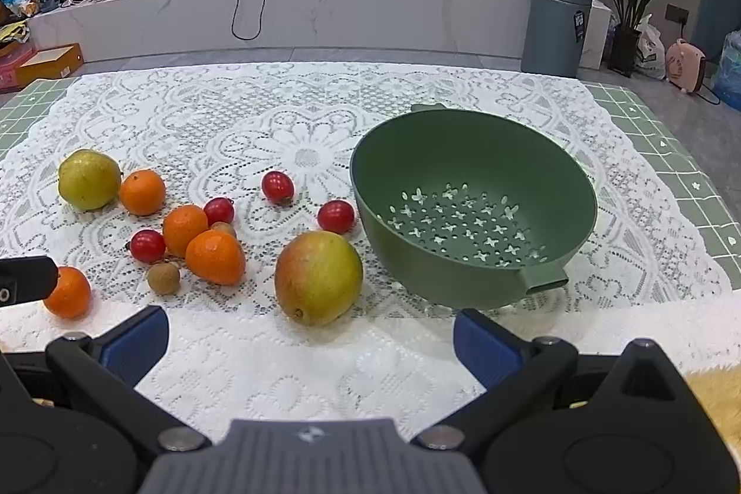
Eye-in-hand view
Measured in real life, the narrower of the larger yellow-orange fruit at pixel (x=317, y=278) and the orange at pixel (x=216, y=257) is the orange.
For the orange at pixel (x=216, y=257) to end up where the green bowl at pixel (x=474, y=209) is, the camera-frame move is 23 centimeters to the right, 4 centimeters up and 8 centimeters forward.
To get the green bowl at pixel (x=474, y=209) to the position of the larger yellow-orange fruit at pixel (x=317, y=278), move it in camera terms 15 centimeters to the left, 4 centimeters down and 11 centimeters back.
